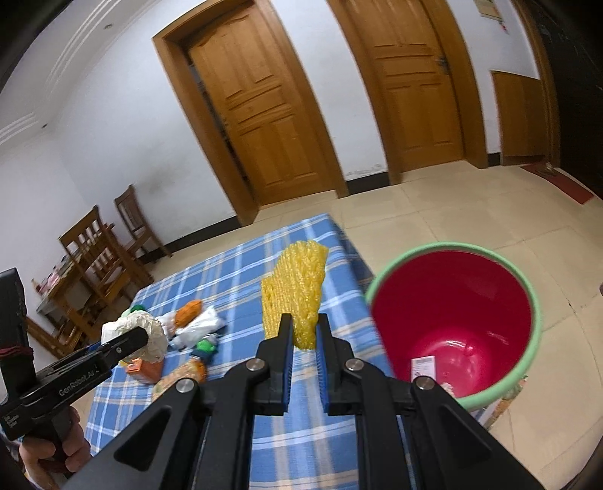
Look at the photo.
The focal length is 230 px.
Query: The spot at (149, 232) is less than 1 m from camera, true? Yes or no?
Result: no
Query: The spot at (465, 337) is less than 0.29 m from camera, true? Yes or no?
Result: no
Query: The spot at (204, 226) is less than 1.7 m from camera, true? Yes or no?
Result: no
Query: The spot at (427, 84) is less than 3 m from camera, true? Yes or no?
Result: yes
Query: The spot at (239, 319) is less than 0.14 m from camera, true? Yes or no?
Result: no
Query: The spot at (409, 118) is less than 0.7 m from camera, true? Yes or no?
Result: no
